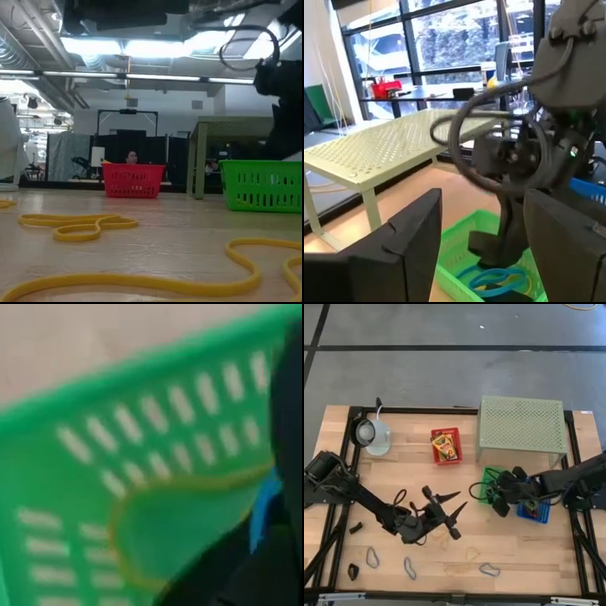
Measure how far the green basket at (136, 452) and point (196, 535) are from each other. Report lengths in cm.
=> ~3.4 cm.
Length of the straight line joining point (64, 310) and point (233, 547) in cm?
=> ~11.4 cm.
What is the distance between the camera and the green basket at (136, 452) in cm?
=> ~15.4 cm.
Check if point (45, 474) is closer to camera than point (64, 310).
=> Yes.
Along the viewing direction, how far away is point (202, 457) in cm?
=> ~16.4 cm.
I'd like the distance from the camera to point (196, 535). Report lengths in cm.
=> ~16.9 cm.
